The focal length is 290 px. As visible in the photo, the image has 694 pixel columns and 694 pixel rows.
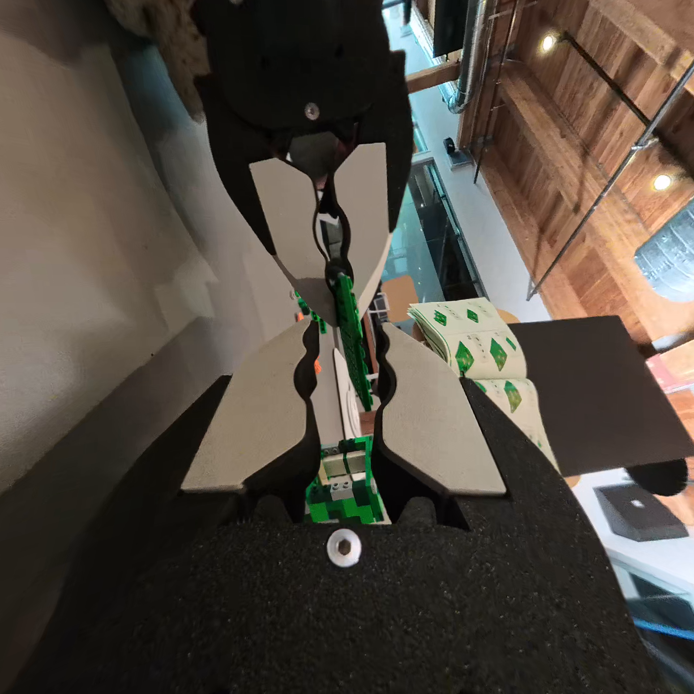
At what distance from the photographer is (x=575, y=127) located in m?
3.316

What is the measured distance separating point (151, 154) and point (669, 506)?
4664 millimetres

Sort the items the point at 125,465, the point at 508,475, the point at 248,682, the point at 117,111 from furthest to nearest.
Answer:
the point at 117,111 > the point at 125,465 > the point at 508,475 > the point at 248,682

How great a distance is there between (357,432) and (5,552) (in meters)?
0.503

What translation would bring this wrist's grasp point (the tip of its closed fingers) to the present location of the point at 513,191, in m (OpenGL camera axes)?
(2.669, 2.497, -4.537)

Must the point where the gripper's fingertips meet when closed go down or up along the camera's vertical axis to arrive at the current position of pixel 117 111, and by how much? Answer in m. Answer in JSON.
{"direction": "up", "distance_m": 0.092}

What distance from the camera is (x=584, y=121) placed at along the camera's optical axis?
125.41 inches

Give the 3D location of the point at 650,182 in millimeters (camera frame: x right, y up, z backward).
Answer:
(2736, 1479, -2622)

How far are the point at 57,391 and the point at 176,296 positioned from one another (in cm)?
6.8

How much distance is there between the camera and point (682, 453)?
0.506 metres

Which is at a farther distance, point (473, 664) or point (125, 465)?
point (125, 465)

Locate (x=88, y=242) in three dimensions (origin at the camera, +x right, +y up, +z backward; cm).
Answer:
(-8.9, 3.6, -10.0)

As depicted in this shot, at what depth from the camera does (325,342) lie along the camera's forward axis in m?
0.465

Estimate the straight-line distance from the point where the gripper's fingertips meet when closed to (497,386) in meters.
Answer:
0.427

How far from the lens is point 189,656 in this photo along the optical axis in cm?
3.8

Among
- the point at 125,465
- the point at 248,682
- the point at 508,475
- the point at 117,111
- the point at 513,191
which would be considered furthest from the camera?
the point at 513,191

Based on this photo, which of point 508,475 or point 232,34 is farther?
point 232,34

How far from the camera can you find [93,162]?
0.109 metres

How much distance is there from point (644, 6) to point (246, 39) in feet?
12.249

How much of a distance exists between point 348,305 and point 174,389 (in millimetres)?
84

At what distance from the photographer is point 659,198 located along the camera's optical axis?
257.7 cm

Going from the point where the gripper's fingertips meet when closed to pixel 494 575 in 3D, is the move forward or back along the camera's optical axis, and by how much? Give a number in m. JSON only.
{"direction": "back", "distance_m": 0.097}

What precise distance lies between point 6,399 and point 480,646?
0.109m

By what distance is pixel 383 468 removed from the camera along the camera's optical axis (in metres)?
0.072

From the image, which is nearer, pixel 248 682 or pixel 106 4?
pixel 248 682

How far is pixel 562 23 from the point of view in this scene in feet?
10.424

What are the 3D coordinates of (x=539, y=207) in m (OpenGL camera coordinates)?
(2.793, 2.026, -4.233)
